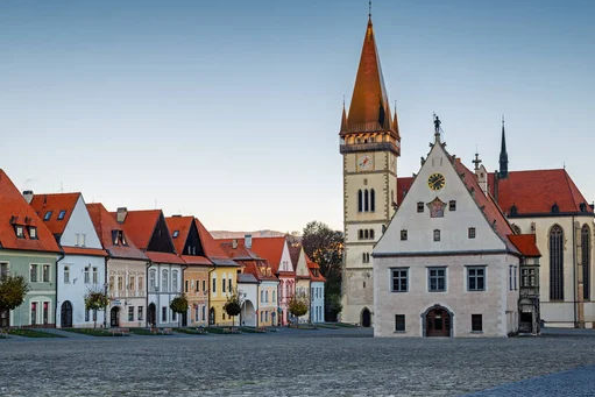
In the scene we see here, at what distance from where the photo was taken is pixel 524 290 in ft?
223

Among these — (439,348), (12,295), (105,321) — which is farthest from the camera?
(105,321)

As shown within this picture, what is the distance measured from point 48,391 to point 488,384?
9.67 m

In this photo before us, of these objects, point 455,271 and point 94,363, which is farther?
point 455,271

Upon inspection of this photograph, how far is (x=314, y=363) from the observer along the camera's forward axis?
2923cm

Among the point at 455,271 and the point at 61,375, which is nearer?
the point at 61,375

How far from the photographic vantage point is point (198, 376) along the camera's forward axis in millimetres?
23478

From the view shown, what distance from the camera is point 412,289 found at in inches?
2512

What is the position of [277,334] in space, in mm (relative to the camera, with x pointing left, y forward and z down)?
(1459, 68630, 10053)

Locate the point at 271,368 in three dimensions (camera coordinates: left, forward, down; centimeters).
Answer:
(74, 2681, 490)

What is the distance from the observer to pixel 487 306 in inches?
2434

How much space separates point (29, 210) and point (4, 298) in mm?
11333

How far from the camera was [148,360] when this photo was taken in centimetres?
3048

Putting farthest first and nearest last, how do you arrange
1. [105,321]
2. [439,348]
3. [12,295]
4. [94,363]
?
[105,321], [12,295], [439,348], [94,363]

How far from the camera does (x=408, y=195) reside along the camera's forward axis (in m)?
64.6

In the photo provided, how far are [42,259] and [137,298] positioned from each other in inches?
509

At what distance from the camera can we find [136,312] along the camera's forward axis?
252ft

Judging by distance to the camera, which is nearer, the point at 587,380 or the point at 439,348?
the point at 587,380

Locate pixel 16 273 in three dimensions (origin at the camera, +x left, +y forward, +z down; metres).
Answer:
(18.90, 62.73, 5.02)

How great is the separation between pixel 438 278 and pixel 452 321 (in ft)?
9.98

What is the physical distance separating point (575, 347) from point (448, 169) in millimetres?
22119

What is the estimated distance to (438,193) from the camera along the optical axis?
63633mm

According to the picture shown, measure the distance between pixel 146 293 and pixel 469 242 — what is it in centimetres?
2937
